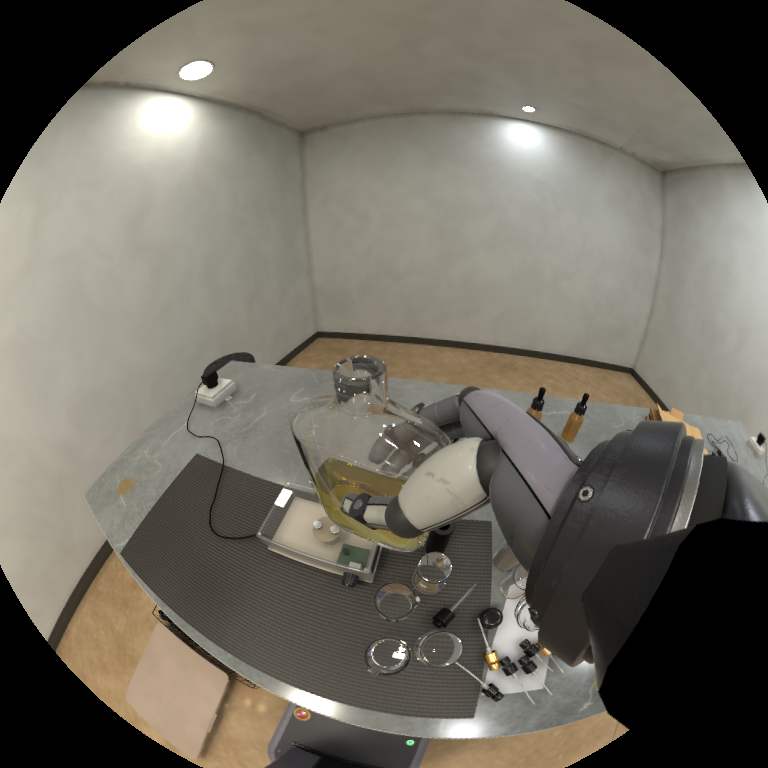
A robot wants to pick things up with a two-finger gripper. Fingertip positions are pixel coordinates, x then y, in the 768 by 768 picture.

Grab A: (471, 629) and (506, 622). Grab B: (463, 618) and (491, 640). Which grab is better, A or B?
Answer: A

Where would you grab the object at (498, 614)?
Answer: [[482, 602], [493, 636]]

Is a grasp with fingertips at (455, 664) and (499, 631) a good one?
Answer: No

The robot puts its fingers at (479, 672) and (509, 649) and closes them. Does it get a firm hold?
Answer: Yes

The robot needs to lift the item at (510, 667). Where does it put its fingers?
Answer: [[482, 676], [510, 648]]

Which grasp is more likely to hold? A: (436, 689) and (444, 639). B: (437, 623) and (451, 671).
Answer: B

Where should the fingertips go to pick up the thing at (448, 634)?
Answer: [[432, 673], [443, 623]]

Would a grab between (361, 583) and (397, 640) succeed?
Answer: No

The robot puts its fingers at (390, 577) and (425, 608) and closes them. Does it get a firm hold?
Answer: Yes

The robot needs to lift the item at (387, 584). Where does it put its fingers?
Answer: [[365, 602], [427, 603]]

